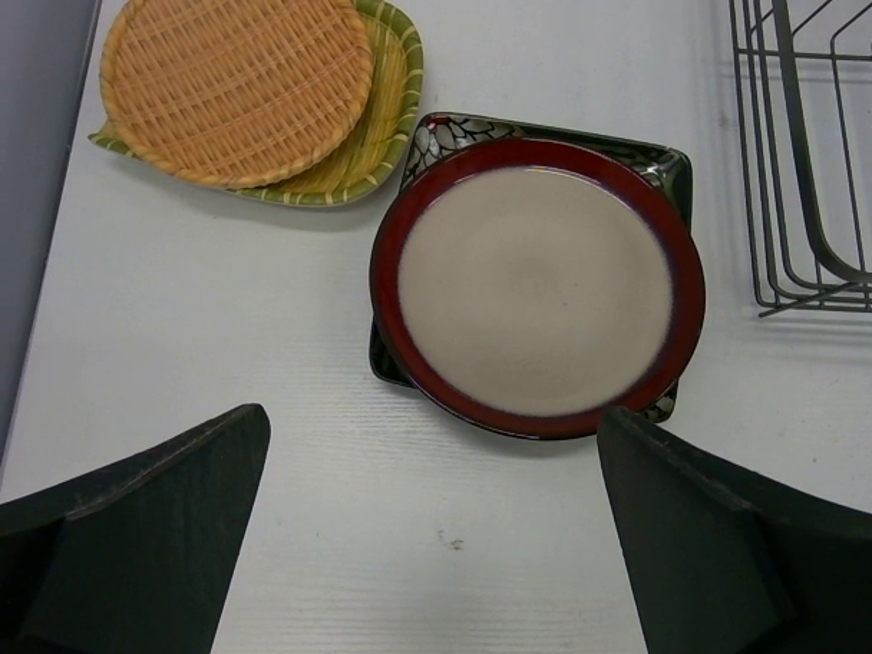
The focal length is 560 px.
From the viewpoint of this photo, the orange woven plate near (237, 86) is 0.38 m away.
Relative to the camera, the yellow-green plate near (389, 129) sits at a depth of 0.38 m.
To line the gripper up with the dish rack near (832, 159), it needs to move 0.28 m right.
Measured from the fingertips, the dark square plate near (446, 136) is 0.28 m away.
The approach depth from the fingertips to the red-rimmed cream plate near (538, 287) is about 0.17 m.
